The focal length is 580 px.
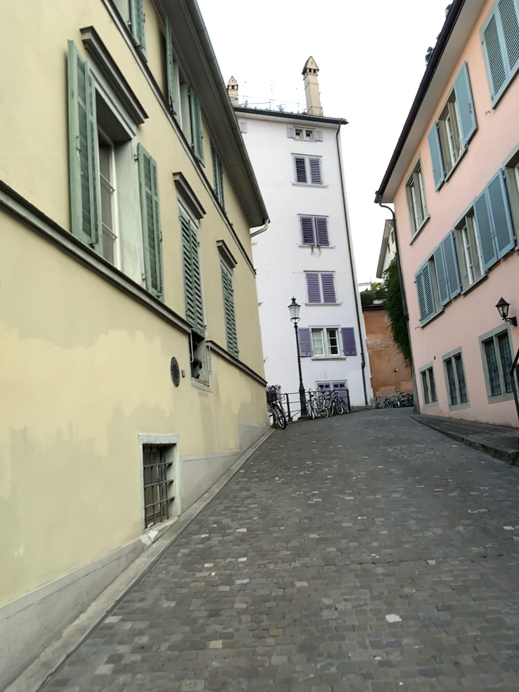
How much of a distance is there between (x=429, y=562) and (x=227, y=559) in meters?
1.56

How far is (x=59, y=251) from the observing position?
4.03 meters

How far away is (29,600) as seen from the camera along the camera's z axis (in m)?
3.15

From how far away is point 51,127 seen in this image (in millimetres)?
4164

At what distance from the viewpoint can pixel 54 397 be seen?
145 inches

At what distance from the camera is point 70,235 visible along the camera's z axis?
13.9ft

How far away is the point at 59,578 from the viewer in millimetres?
3465

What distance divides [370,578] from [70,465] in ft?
7.18

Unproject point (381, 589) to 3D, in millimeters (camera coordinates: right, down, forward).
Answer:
(798, 1623, 3824)

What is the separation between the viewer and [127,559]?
453 centimetres

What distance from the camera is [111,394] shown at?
183 inches

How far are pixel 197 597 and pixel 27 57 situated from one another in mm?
3847

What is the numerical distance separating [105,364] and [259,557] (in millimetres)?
1964

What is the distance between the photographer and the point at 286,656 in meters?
3.05

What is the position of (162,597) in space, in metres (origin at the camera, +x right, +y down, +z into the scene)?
(-0.66, 1.70, 3.89)

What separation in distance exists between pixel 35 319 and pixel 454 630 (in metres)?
3.05

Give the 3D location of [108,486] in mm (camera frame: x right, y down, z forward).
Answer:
(-1169, 1093, 4430)
